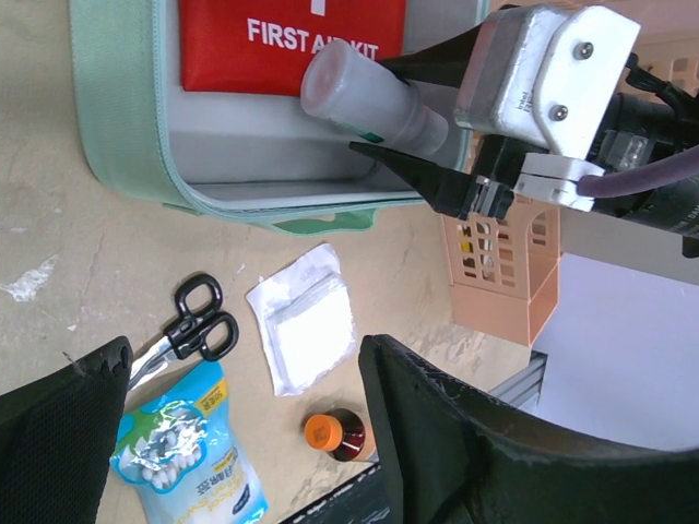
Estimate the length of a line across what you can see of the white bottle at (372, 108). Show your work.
Real size ≈ 4.0 cm
Opposite edges: (357, 133), (394, 75)
Size in the image = √((394 - 357)² + (133 - 75)²) = 69 px
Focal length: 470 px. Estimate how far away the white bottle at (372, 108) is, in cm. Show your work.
Distance = focal length · real size / size in the image = 470 · 4.0 / 69 = 27.2 cm
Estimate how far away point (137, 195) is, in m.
0.228
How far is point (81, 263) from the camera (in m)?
0.252
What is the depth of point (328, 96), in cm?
27.1
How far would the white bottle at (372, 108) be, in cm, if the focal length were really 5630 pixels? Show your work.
Distance = focal length · real size / size in the image = 5630 · 4.0 / 69 = 326.4 cm
